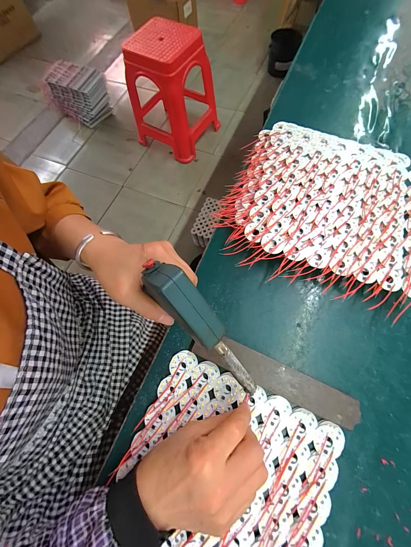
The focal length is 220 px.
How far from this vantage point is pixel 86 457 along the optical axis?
336 mm

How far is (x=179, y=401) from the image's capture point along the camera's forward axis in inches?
10.90

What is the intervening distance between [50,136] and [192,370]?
1718 mm

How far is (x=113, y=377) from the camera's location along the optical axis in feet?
1.190

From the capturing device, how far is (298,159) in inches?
13.66

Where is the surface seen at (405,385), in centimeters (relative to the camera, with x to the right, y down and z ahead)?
(24.3, 13.5, 27.2)

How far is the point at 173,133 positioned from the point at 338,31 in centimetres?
82.0

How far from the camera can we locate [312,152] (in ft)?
1.158

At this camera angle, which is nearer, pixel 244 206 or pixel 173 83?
pixel 244 206

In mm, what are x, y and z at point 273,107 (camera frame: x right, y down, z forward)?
(137, -334, 434)

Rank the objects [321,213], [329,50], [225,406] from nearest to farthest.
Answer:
[225,406]
[321,213]
[329,50]

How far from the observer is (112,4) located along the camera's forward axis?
1.548 metres

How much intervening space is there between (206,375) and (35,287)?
22.6cm

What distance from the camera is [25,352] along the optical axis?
217mm

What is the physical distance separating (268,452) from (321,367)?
116 mm

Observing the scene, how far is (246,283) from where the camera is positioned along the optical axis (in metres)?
0.324

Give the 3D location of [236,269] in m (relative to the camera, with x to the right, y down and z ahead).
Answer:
(0.046, -0.006, 0.329)

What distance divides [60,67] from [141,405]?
5.519 ft

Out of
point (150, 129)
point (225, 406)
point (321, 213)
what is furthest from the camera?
point (150, 129)

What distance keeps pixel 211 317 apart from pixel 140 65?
1114 mm

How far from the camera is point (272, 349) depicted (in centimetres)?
29.5

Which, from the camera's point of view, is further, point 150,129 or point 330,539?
point 150,129

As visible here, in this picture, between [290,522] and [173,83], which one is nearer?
[290,522]
